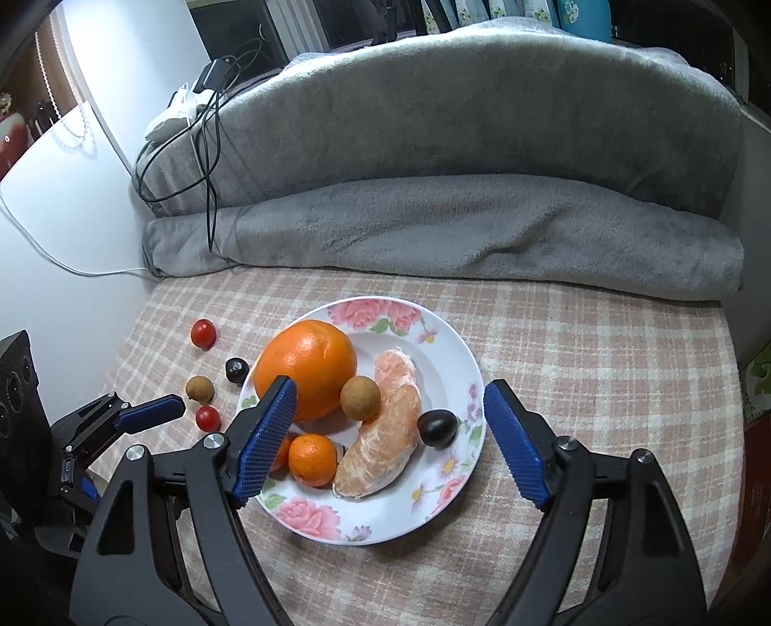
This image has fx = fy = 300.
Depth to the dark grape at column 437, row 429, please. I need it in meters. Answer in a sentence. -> From where the picture was taken, the dark grape at column 437, row 429 is about 0.155 m away.
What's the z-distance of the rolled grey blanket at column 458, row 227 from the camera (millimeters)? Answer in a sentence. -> Relative to the camera, the rolled grey blanket at column 458, row 227 sits at a depth of 244 mm.
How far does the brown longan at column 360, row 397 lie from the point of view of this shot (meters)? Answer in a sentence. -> The distance between the lens and the brown longan at column 360, row 397 is 0.170 m.
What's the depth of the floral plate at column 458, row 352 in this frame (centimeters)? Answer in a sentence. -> The floral plate at column 458, row 352 sits 18.7 cm from the camera.
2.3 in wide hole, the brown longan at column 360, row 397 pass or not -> yep
